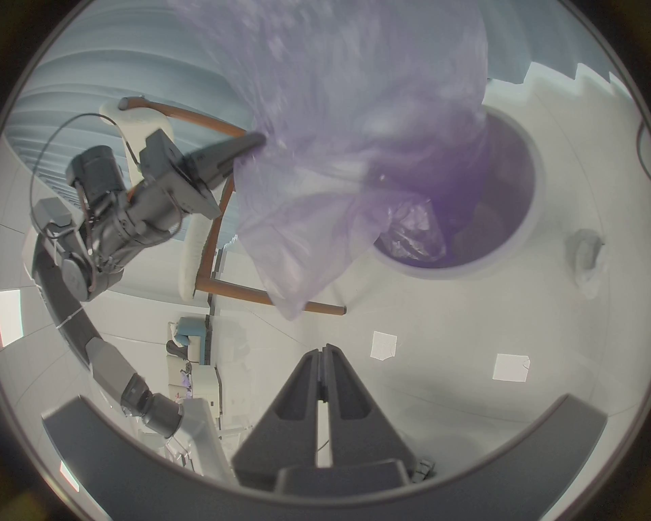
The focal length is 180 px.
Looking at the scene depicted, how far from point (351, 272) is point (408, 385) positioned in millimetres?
351

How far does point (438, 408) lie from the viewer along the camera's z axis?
0.263m

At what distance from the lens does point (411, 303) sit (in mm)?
378

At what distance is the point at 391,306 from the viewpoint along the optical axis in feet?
1.365

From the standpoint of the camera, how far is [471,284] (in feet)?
0.920

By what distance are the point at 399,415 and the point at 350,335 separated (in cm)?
25.8

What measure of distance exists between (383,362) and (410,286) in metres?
0.205

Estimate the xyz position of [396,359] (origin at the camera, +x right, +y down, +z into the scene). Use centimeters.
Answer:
(17.2, 23.4, 37.4)

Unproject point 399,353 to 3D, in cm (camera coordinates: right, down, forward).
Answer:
(17.7, 22.0, 37.1)

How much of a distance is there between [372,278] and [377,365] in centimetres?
23.4

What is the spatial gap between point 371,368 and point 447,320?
0.786 feet

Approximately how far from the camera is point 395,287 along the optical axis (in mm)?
418

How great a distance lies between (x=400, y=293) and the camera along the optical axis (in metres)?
0.404

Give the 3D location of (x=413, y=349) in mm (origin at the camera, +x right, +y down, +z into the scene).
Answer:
(201, 199, 346)

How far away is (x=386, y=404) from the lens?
1.169ft

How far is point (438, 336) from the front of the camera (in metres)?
0.312

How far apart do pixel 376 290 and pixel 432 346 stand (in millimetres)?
200

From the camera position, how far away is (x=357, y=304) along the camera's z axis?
1.657 ft
